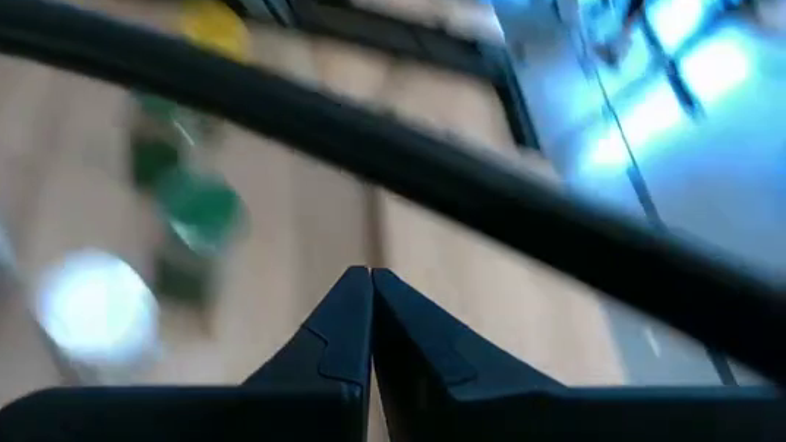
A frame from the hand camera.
**Question:** Suppose a cable pulls the yellow lid and the white-lidded jar at (94, 300) toward the lens at the same speed. Does the white-lidded jar at (94, 300) arrive first?
**Answer:** Yes.

**Question:** Someone directly behind the camera, looking where it looks, wants to face the green-lidded jar at (202, 204). Should they turn right or left?
**Answer:** Left.

**Question:** If the image centre were the origin and the x-axis pointed right, would the green-lidded jar at (202, 204)'s x value be positive or negative?
**Answer:** Negative.

**Question:** Say the yellow lid is blown rightward. Does it drift toward the middle or the edge of the image?
**Answer:** The middle.

